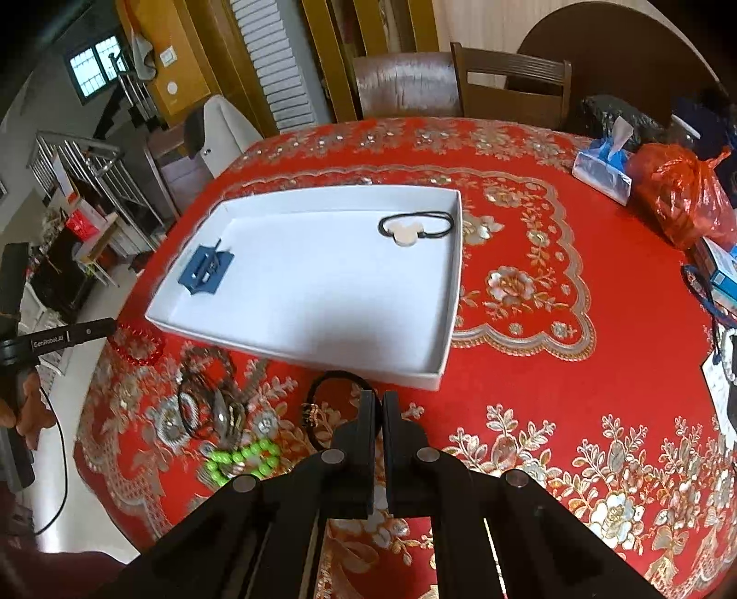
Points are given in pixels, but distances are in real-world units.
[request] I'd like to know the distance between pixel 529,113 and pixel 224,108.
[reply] About 97.1 cm.
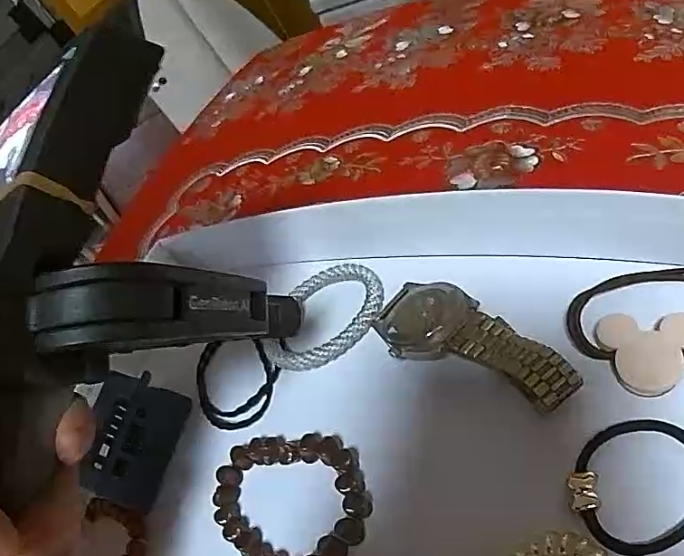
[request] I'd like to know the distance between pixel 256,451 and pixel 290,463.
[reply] About 1.7 cm.
